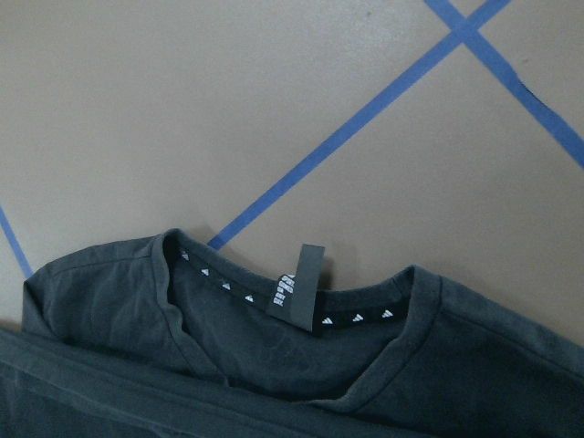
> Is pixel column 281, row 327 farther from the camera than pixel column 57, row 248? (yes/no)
no
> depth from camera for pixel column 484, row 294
around 24.3 cm
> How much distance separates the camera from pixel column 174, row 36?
around 33.5 cm
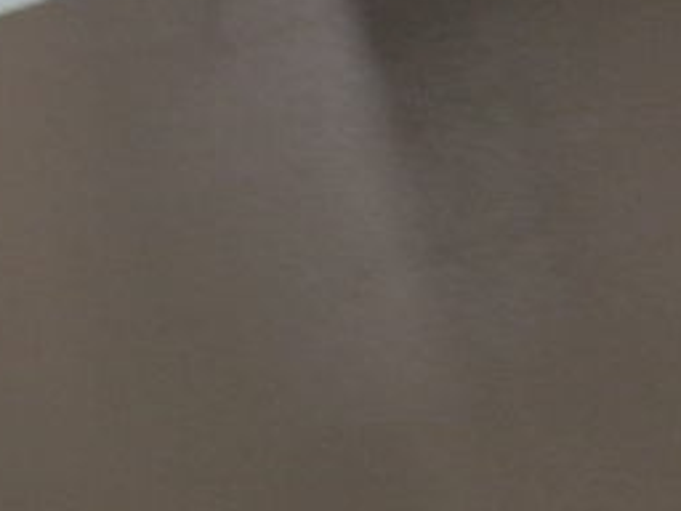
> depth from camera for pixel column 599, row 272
around 34.3 cm
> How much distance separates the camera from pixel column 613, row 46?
around 36.2 cm
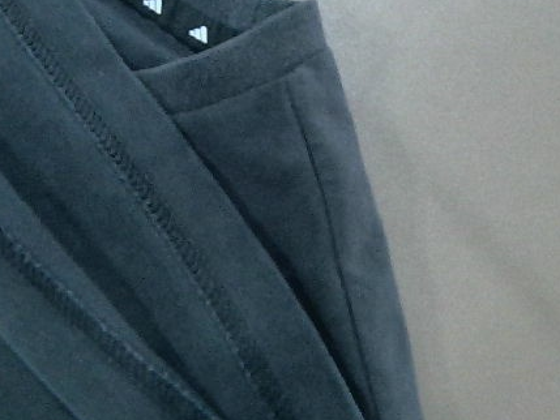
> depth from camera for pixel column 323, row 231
around 16.1 cm
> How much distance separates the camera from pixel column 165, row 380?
around 15.9 cm
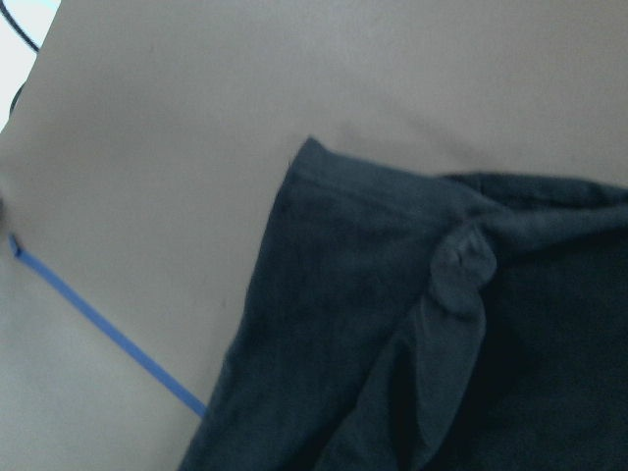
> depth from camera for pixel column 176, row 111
around 29.3 cm
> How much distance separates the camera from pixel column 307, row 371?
around 27.3 cm
